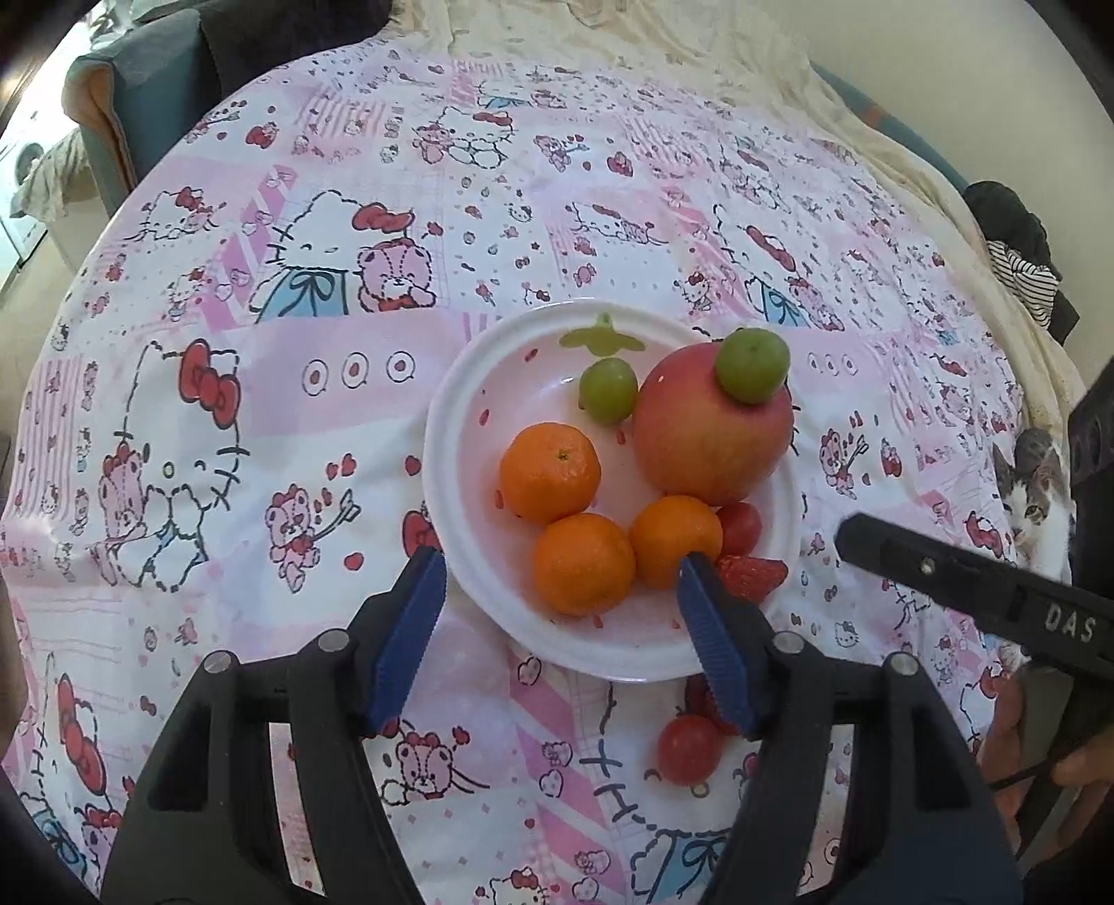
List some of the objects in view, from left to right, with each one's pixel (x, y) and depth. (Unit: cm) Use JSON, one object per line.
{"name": "white plate", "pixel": [517, 374], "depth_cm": 21.6}
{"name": "green grape", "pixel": [608, 390], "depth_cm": 21.3}
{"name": "red cherry tomato", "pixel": [690, 747], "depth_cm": 13.8}
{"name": "red apple", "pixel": [690, 437], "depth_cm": 17.5}
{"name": "red cherry tomato", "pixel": [741, 523], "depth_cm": 19.6}
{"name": "green grape", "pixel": [750, 364], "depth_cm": 15.6}
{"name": "red strawberry", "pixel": [752, 579], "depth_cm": 16.9}

